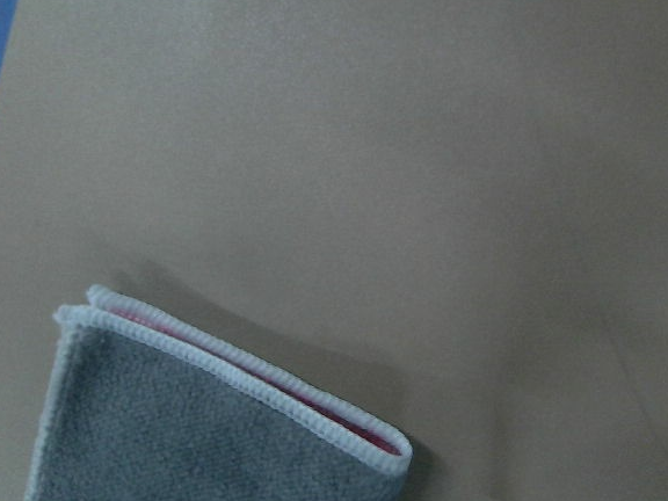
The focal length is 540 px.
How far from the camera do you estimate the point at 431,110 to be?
0.153 metres

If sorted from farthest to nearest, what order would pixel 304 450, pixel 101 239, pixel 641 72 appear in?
pixel 101 239 → pixel 304 450 → pixel 641 72

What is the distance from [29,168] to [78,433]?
0.094 metres

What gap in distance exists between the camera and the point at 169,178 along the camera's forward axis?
17.7 centimetres

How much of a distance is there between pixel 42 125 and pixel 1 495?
0.141 meters

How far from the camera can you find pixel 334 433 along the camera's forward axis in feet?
0.528

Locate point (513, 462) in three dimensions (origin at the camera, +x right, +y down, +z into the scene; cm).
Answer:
(5.2, 6.1, 15.6)

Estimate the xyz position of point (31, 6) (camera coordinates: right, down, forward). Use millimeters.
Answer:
(-105, -85, 184)

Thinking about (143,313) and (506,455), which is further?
(143,313)

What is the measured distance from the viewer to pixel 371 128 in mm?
158

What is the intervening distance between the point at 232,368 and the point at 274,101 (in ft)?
0.276

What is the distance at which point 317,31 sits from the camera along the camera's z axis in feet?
0.525

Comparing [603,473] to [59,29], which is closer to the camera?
[603,473]

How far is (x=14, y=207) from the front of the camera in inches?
7.61

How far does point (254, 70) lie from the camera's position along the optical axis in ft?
0.545

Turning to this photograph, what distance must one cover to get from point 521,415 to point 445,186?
0.070 meters

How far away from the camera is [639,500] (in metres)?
0.148

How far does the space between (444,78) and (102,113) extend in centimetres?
11.4

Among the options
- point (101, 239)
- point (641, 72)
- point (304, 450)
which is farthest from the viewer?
point (101, 239)

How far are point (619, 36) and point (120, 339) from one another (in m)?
0.174

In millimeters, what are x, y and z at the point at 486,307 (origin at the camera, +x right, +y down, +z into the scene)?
(44, 17, 154)

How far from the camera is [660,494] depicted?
5.75 inches

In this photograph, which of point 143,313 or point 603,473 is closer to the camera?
point 603,473
